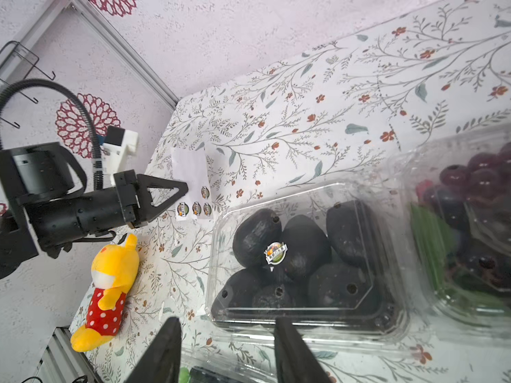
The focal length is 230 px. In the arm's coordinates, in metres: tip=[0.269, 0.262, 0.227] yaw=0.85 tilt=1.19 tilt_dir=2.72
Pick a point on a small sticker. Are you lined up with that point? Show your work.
Small sticker: pixel (276, 249)
Going straight down, the gripper lands at: (354, 360)
Offset right in the image: about -0.028 m
Offset up in the image: about 0.086 m
Image right, in the arm's axes = (cos(yaw), sin(yaw)) = (cos(0.85), sin(0.85)) = (0.660, 0.751)
Image up, in the arm's axes = (-sin(yaw), cos(yaw)) = (-0.751, 0.660)
Move = offset right * image right + offset up * image up = -0.028 * (0.660, 0.751) + 0.086 * (-0.751, 0.660) = (-0.083, 0.036) m
Goal = tip + move = (0.269, 0.262) + (-0.083, 0.036) = (0.186, 0.298) m
Length of the move = sqrt((-0.083)^2 + 0.036^2) = 0.090 m
Lined up (within 0.02 m)? 0.090 >= 0.02, so no
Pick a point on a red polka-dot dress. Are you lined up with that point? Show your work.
Red polka-dot dress: pixel (103, 320)
Going straight down, the gripper lands at: (354, 360)
Offset right in the image: about -0.398 m
Offset up in the image: about 0.065 m
Image right, in the arm's axes = (cos(yaw), sin(yaw)) = (cos(0.85), sin(0.85)) = (0.660, 0.751)
Image up, in the arm's axes = (-sin(yaw), cos(yaw)) = (-0.751, 0.660)
Move = offset right * image right + offset up * image up = -0.398 * (0.660, 0.751) + 0.065 * (-0.751, 0.660) = (-0.311, -0.256) m
Goal = tip + move = (0.269, 0.262) + (-0.311, -0.256) = (-0.042, 0.006) m
Length of the move = sqrt((-0.311)^2 + (-0.256)^2) = 0.403 m
Lined up (within 0.02 m)? 0.403 >= 0.02, so no
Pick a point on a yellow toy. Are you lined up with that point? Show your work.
Yellow toy: pixel (115, 267)
Going straight down, the gripper lands at: (354, 360)
Offset right in the image: about -0.373 m
Offset up in the image: about 0.150 m
Image right, in the arm's axes = (cos(yaw), sin(yaw)) = (cos(0.85), sin(0.85)) = (0.660, 0.751)
Image up, in the arm's axes = (-sin(yaw), cos(yaw)) = (-0.751, 0.660)
Move = offset right * image right + offset up * image up = -0.373 * (0.660, 0.751) + 0.150 * (-0.751, 0.660) = (-0.359, -0.181) m
Goal = tip + move = (0.269, 0.262) + (-0.359, -0.181) = (-0.090, 0.081) m
Length of the move = sqrt((-0.359)^2 + (-0.181)^2) = 0.402 m
Lined up (within 0.02 m)? 0.402 >= 0.02, so no
